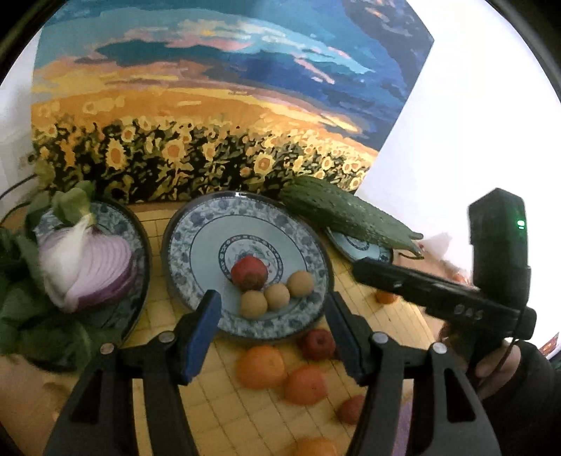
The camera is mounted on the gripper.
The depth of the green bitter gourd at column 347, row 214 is 10.1 in.
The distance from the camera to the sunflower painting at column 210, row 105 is 6.8 in.
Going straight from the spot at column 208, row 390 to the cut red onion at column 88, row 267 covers 4.8 in.
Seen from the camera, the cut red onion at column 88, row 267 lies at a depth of 3.9 in.
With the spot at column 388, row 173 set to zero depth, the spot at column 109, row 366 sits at -12.6 in.
